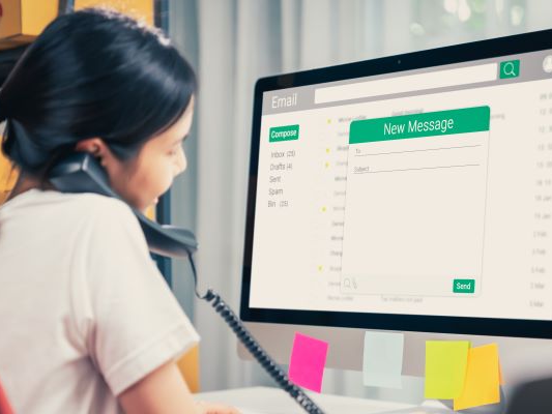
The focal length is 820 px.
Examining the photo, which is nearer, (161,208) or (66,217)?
(66,217)

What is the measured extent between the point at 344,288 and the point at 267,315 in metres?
0.14

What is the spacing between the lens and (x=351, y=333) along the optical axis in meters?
1.12

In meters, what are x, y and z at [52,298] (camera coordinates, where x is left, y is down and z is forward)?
(0.21, 0.09, 0.77)

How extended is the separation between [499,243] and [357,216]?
0.69 feet

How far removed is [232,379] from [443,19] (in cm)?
122

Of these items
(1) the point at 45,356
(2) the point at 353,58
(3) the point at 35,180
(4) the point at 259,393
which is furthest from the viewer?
(2) the point at 353,58

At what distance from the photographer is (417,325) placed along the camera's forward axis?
1.06 metres

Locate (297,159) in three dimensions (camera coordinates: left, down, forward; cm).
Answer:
(-3, -7, 121)

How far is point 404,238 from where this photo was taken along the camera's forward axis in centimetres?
108

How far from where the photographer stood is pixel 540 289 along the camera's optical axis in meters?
0.96

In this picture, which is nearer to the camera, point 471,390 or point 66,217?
point 66,217

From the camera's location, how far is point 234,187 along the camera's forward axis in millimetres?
2470

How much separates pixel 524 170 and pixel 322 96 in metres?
0.34

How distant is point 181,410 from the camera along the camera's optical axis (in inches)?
30.6

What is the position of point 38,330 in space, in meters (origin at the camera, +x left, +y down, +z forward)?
(0.22, 0.12, 0.77)

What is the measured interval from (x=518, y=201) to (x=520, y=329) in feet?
0.51

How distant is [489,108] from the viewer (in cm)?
104

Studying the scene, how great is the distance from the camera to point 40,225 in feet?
2.68

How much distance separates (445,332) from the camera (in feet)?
3.39

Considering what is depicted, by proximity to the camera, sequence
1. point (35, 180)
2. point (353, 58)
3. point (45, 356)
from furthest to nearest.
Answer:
point (353, 58)
point (35, 180)
point (45, 356)

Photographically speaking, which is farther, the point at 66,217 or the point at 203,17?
the point at 203,17

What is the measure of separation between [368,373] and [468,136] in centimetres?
34
